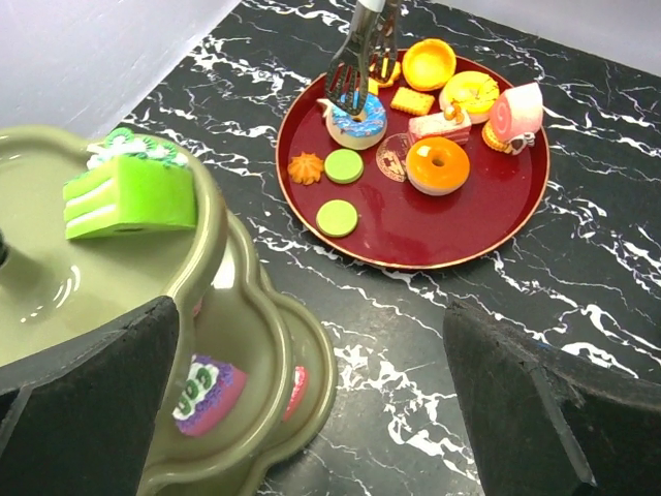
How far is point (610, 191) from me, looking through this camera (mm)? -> Roughly 496 mm.
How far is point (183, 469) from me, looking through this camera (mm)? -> Roughly 268 mm.
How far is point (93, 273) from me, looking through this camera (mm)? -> Roughly 219 mm.
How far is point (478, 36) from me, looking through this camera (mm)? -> Roughly 609 mm.
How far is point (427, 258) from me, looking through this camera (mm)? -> Roughly 469 mm.
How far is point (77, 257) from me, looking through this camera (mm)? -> Roughly 223 mm.
